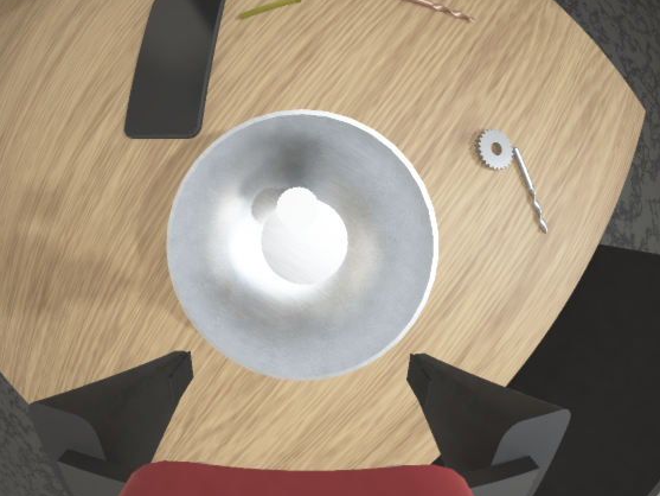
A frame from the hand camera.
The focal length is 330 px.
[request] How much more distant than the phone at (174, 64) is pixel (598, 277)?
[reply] 0.357 meters
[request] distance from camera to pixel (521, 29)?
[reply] 0.241 meters
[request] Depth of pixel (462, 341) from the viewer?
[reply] 0.270 meters
